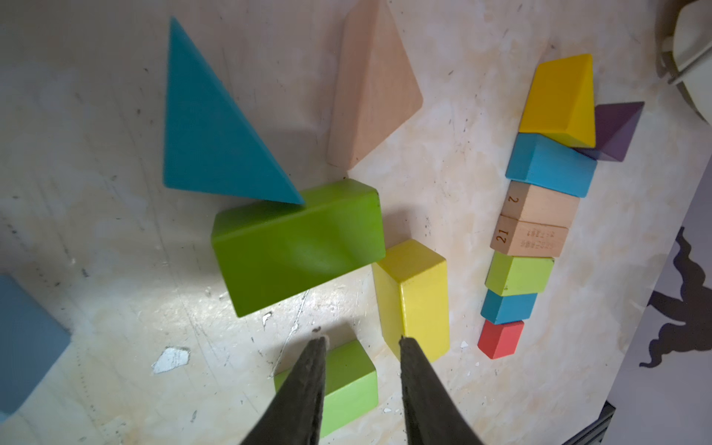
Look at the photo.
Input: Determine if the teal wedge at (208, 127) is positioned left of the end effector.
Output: yes
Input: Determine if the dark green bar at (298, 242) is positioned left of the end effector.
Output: yes
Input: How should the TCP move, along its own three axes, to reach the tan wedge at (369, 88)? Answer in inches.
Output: right by 0.2 / up by 3.4 / forward by 1.4
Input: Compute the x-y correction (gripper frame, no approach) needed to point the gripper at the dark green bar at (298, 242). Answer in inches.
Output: left by 0.8 / up by 1.5
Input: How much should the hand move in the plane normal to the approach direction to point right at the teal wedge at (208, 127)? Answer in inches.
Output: left by 1.7 / up by 3.0
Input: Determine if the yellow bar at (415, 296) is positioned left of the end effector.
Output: no
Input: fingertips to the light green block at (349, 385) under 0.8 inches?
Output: no
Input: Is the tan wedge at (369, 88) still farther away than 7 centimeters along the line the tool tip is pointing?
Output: no
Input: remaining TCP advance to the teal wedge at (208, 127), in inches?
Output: 0.4
